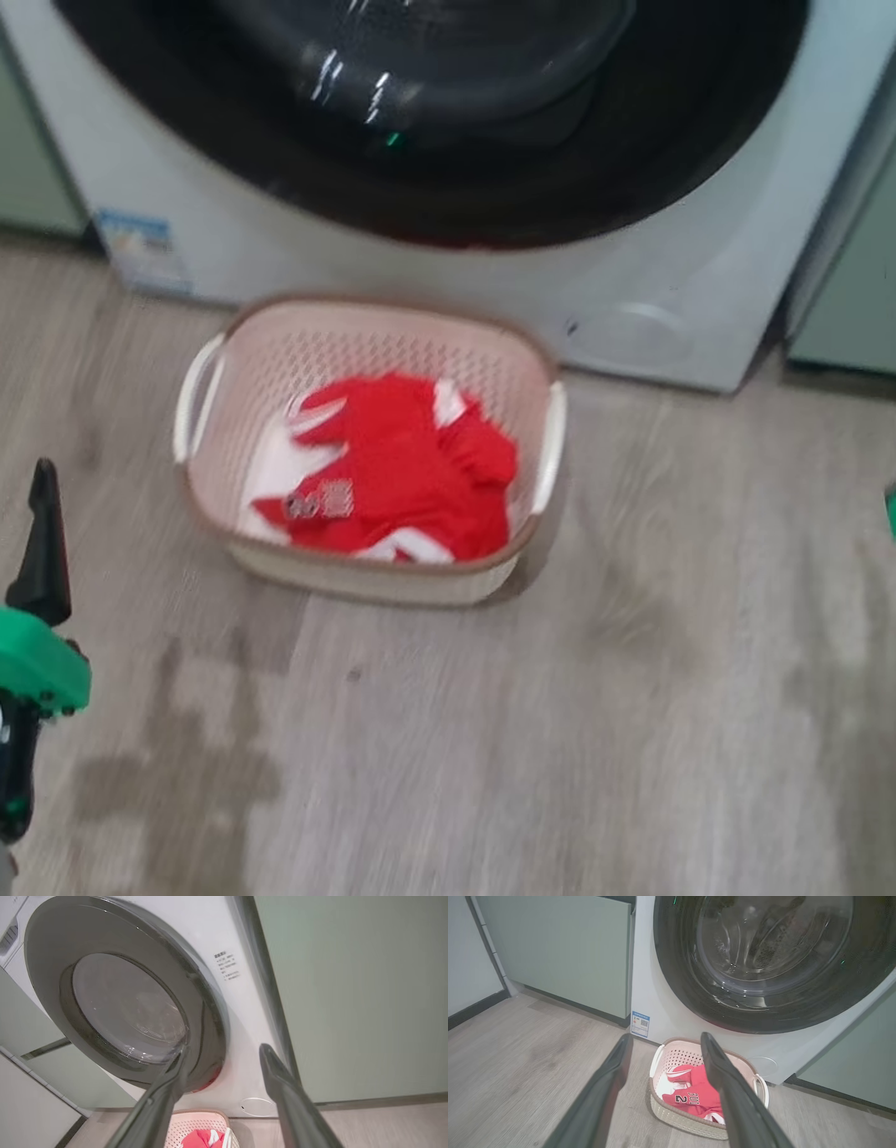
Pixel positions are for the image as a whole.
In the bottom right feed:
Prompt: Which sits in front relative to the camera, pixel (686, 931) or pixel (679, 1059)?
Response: pixel (686, 931)

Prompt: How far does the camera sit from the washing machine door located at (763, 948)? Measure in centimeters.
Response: 41.9

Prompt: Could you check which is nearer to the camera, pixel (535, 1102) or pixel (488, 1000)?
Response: pixel (535, 1102)

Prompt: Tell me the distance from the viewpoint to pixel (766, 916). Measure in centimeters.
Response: 37.6

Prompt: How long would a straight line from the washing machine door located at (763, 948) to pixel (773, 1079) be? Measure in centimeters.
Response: 48.1

